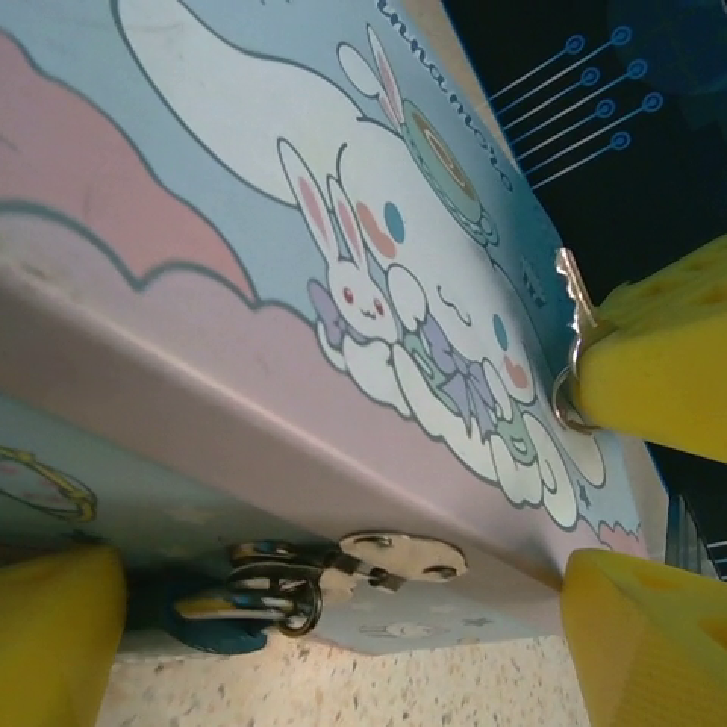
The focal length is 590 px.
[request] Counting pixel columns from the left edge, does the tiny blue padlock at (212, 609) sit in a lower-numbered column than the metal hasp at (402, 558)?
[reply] yes
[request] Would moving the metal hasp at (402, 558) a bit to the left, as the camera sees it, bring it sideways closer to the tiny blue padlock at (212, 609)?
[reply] yes
